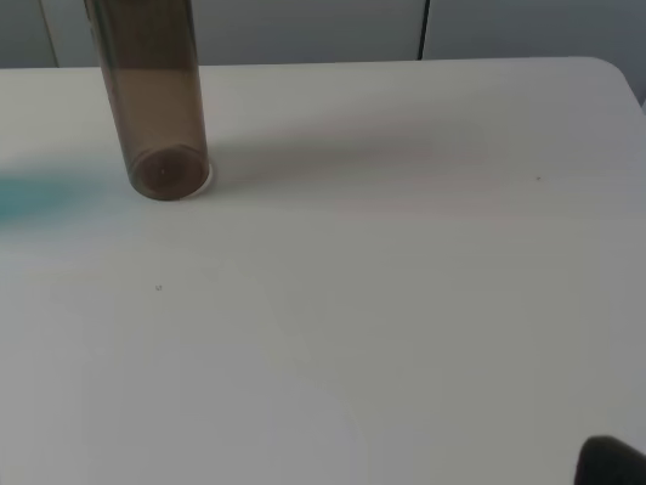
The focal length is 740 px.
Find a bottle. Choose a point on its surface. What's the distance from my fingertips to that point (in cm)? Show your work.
Where the fingertips would meet: at (275, 457), depth ≈ 12.0 cm
Bottle: at (151, 89), depth ≈ 38.9 cm
Ahead = object depth − fingertip depth = 38.9 − 12.0 = 26.9 cm
Right of the fingertips ≈ -6.0 cm
Down from the fingertips ≈ -12.6 cm
Total distance = √(ahead² + right² + down²) = √(26.9² + (-6.0)² + (-12.6)²) = 30.3 cm
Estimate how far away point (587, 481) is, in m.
0.111
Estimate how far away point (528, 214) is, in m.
0.441
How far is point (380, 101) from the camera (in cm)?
52.5
